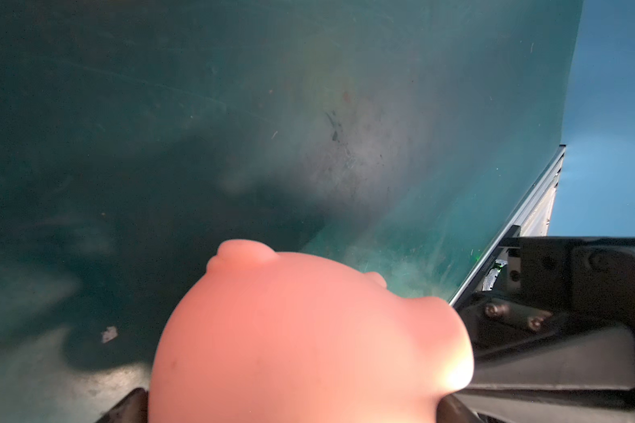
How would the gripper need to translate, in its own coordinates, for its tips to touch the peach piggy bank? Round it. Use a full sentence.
The TCP reaches the peach piggy bank after a tool-frame translation of 0 cm to the right, 2 cm up and 1 cm back.

